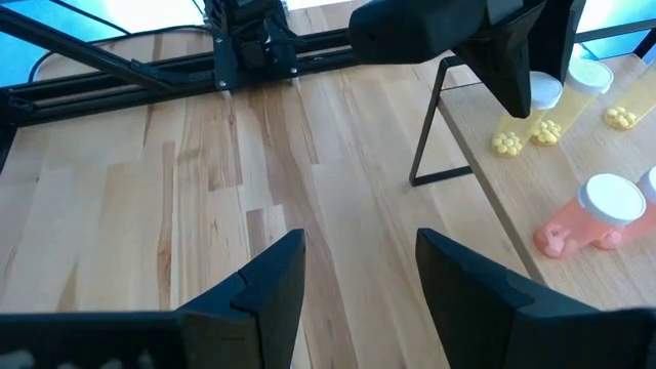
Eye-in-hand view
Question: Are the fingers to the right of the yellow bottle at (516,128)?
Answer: no

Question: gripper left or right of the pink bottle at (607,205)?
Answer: left

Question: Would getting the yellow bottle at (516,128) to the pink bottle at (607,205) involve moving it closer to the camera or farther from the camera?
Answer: closer

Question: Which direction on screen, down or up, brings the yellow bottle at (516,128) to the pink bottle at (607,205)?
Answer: down

